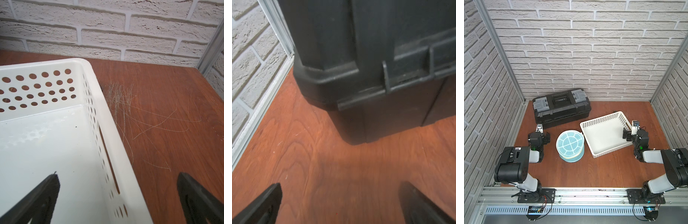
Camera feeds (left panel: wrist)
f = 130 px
how much further forward from the fingertips to the perforated white basket at pixel (14, 67)
Answer:
121 mm
How far laterally do the gripper fingers have to travel to be aligned with the perforated white basket at pixel (14, 67)?
Answer:
left 150 mm
